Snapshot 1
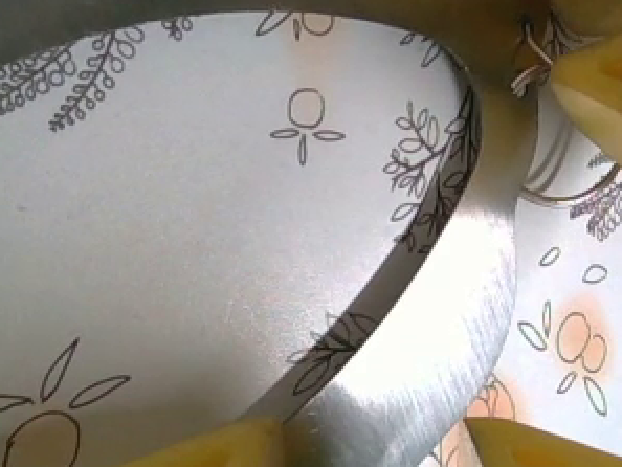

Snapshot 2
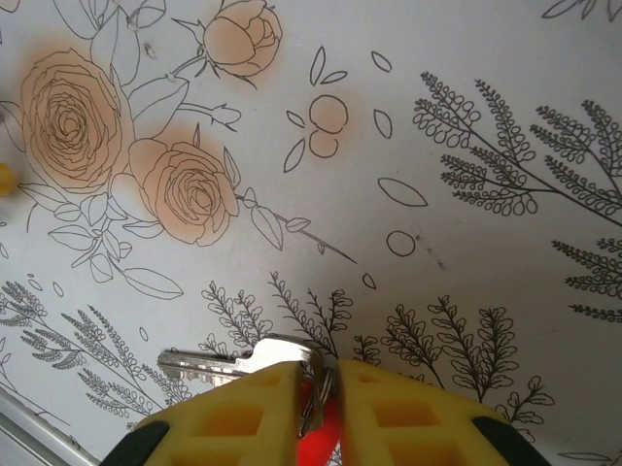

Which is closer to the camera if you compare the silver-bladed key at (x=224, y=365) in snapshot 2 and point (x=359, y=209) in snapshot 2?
point (x=359, y=209) in snapshot 2

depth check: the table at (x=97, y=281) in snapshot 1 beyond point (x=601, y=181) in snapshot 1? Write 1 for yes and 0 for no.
0

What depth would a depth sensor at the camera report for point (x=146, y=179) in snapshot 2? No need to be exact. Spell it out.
ten centimetres

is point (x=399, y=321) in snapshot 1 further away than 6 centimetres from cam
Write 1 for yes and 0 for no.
1

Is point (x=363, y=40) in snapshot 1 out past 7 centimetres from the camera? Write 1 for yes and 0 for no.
1

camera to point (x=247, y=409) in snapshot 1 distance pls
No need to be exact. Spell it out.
eleven centimetres

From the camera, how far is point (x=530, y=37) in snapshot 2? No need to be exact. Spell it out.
seven centimetres

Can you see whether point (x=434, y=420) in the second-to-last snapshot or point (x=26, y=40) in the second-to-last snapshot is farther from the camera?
point (x=434, y=420) in the second-to-last snapshot

